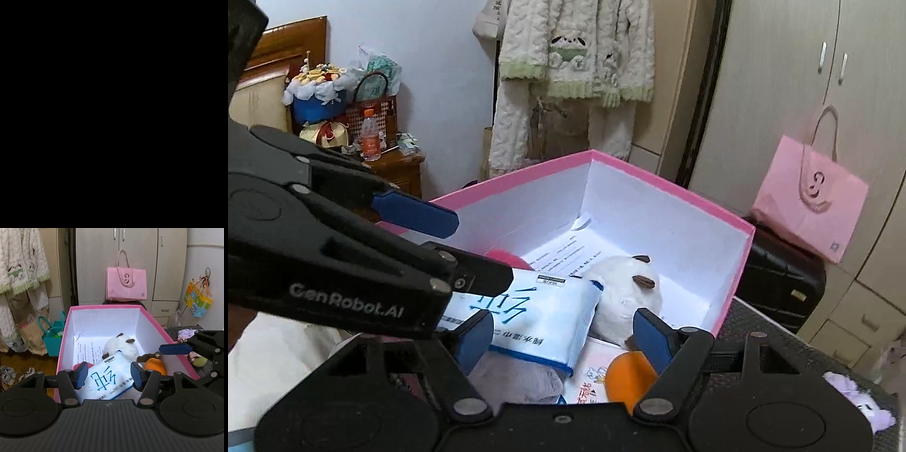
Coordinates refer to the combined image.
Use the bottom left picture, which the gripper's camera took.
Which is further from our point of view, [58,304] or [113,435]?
[58,304]

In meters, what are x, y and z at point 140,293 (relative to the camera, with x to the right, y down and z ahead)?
(0.226, -0.359, 0.935)

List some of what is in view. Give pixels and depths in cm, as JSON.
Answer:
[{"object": "printed sheet", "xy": [87, 352], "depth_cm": 34.4}, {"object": "pink box", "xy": [64, 338], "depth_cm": 22.7}, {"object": "teal bag", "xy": [53, 338], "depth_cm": 88.0}, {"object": "green toy", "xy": [200, 361], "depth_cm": 29.4}, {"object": "pink bag", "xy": [126, 283], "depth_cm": 90.8}, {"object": "blue-and-white tissue pack", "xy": [108, 378], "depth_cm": 22.0}]

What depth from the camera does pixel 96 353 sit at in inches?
13.50

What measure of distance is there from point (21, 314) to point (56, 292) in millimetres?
460

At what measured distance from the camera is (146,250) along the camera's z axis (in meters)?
0.857

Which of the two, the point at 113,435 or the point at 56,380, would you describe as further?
the point at 56,380

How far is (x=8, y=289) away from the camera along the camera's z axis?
504 millimetres

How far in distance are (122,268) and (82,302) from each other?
17.49 inches

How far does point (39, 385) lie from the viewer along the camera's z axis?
0.237 ft

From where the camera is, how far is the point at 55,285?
1.022m

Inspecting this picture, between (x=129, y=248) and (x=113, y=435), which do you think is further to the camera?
(x=129, y=248)

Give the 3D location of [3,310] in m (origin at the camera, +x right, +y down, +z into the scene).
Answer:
(-0.679, -0.176, 0.573)

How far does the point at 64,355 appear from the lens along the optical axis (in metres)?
0.211

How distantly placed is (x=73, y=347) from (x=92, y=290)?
0.793 m

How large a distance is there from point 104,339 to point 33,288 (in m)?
0.782

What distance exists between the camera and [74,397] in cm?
6.4

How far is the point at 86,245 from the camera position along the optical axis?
2.542 ft
